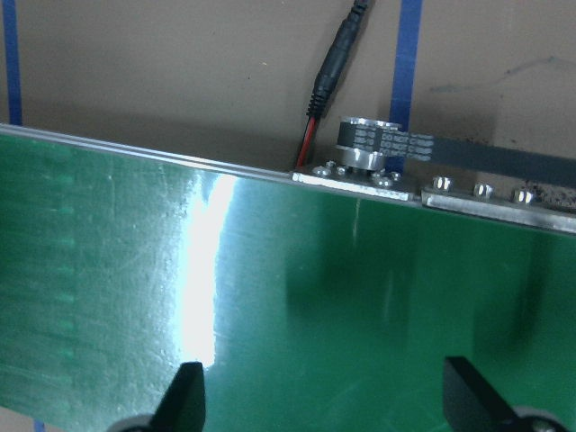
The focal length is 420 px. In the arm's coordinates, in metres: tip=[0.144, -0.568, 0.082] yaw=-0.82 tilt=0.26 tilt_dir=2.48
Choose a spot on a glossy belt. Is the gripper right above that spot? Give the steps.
Glossy belt: at (360, 297)
Going straight down, the gripper lands at: (328, 352)
Error right in the image ≈ 0.013 m
Error up in the image ≈ 0.025 m
Image right, in the arm's axes = (cos(yaw), sin(yaw)) = (cos(-0.82), sin(-0.82)) = (0.682, -0.731)
Image up, in the arm's axes = (-sin(yaw), cos(yaw)) = (0.731, 0.682)
Move = error right · image right + error up · image up = 0.013 · (0.682, -0.731) + 0.025 · (0.731, 0.682) = (0.027, 0.008) m
Target = tip + move = (0.144, -0.568) + (0.027, 0.008) = (0.171, -0.560) m
Distance to move = √(0.027² + 0.008²) = 0.028 m
Lined up (within 0.02 m)? 0.028 ≥ 0.02, so no
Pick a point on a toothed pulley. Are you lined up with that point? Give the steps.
Toothed pulley: at (363, 159)
Going straight down, the gripper lands at: (328, 352)
Error right in the image ≈ 0.011 m
Error up in the image ≈ 0.080 m
Image right, in the arm's axes = (cos(yaw), sin(yaw)) = (cos(-0.82), sin(-0.82)) = (0.682, -0.731)
Image up, in the arm's axes = (-sin(yaw), cos(yaw)) = (0.731, 0.682)
Move = error right · image right + error up · image up = 0.011 · (0.682, -0.731) + 0.080 · (0.731, 0.682) = (0.066, 0.047) m
Target = tip + move = (0.144, -0.568) + (0.066, 0.047) = (0.210, -0.521) m
Distance to move = √(0.066² + 0.047²) = 0.081 m
Lined up (within 0.02 m)? 0.081 ≥ 0.02, so no
